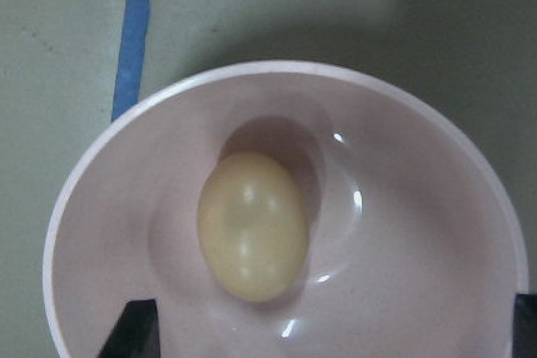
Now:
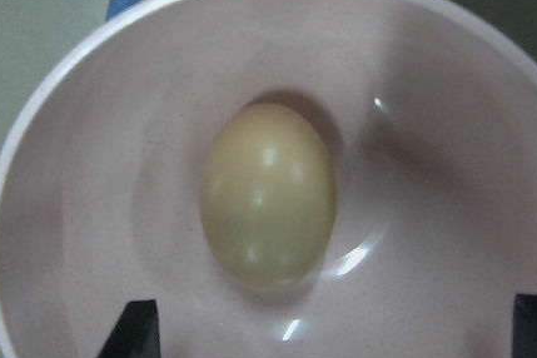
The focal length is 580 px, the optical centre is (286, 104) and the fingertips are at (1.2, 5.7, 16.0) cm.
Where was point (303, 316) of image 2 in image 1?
[298, 315]
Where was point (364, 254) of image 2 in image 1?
[342, 260]
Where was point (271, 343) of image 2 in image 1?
[276, 340]
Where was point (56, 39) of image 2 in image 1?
[76, 110]
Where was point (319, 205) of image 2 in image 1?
[293, 227]
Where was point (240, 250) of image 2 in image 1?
[237, 268]
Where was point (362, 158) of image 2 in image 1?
[330, 183]
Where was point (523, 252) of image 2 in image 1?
[466, 249]
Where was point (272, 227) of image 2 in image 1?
[258, 248]
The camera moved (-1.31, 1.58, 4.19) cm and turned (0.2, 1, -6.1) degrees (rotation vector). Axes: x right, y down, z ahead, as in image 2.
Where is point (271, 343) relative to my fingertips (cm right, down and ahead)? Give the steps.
Match in image 1: (276, 340)
Lens distortion: small
Without the rotation = (276, 340) rotated by (-0.2, -1, 6.1) degrees = (241, 340)
Disparity in x = 241 − 271 = -30 px
Pixels from centre = 241 − 286 = -45 px
Depth = (focal length × move right − pixels from centre × move ahead) ÷ disparity = (580 × (-1.31) − (-45) × 4.19) ÷ (-30) = (-759.8 − (-188.55)) ÷ (-30) = -571.25 ÷ (-30) = 19.0 cm
Right of the camera = (x − centre x) × depth ÷ focal length = (271 − 286) × 19.0 ÷ 580 = -0.5 cm
Down from the camera = (y − centre y) × depth ÷ focal length = (343 − 104) × 19.0 ÷ 580 = 7.8 cm
From the fingertips = (right, down, depth) − fingertips = (-0.5, 7.8, 19.0) − (1.2, 5.7, 16.0) = (-1.7, 2.1, 3.0) cm
Would the fingertips close on that exact spot? no
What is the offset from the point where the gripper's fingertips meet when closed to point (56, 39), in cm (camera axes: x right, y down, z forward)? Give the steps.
Match in image 1: (76, 110)
Lens distortion: small
Without the rotation = (76, 110) rotated by (-0.2, -1, 6.1) degrees = (65, 89)
Disparity in y = 89 − 39 = 50 px
Pixels from centre = 89 − 104 = -15 px
Depth = (focal length × move down − pixels from centre × move ahead) ÷ disparity = (580 × 1.58 − (-15) × 4.19) ÷ 50 = (916.4 − (-62.85)) ÷ 50 = 979.25 ÷ 50 = 19.6 cm
Right of the camera = (x − centre x) × depth ÷ focal length = (56 − 286) × 19.6 ÷ 580 = -7.8 cm
Down from the camera = (y − centre y) × depth ÷ focal length = (39 − 104) × 19.6 ÷ 580 = -2.2 cm
From the fingertips = (right, down, depth) − fingertips = (-7.8, -2.2, 19.6) − (1.2, 5.7, 16.0) = (-9.0, -7.9, 3.6) cm
Would the fingertips close on that exact spot? no
